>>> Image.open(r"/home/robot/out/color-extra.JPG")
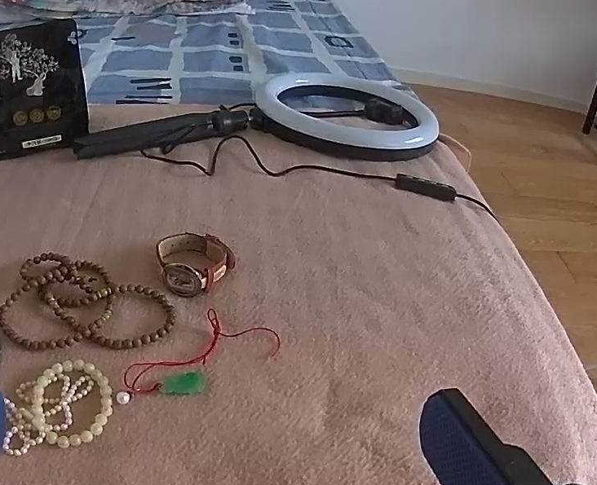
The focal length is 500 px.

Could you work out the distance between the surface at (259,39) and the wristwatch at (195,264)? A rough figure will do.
approx. 71 centimetres

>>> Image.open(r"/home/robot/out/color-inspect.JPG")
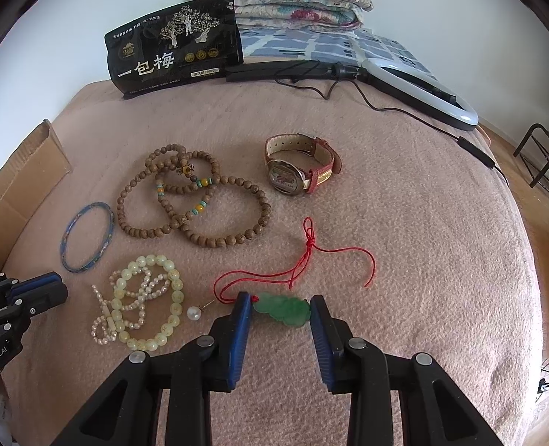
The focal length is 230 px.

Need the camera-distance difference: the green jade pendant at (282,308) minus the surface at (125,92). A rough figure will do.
approx. -19 centimetres

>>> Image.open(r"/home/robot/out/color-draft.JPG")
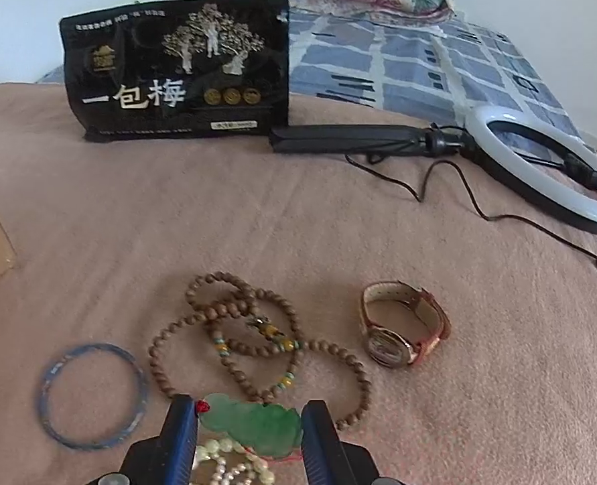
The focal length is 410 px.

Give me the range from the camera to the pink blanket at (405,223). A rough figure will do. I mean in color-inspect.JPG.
approx. 16 centimetres

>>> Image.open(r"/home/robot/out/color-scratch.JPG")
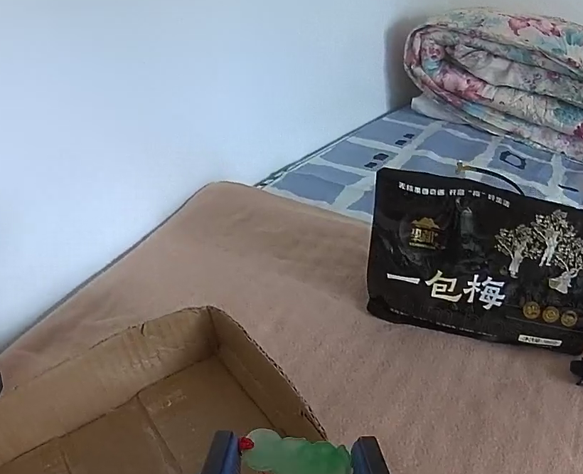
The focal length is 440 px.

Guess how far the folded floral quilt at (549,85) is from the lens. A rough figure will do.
approx. 84 centimetres

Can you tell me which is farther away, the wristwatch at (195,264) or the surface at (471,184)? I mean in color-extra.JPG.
the surface at (471,184)

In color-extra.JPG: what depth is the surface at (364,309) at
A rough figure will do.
approx. 39 centimetres

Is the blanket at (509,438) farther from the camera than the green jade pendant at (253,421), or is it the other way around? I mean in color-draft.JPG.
the blanket

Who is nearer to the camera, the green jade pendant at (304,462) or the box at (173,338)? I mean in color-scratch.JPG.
the green jade pendant

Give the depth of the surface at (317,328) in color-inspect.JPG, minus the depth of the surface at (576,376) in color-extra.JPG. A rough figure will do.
-28 centimetres

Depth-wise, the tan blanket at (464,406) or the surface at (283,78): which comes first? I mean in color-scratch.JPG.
the tan blanket at (464,406)

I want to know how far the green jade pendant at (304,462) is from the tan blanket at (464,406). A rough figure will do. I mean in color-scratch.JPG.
approx. 27 centimetres

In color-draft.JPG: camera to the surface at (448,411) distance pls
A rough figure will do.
approx. 22 centimetres

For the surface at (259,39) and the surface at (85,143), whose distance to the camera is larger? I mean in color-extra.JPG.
the surface at (259,39)

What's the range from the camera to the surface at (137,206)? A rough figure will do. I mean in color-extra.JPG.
approx. 46 centimetres

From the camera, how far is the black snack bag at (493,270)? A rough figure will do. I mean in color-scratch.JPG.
approx. 36 centimetres

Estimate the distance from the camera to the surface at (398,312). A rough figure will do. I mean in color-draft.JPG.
approx. 28 centimetres

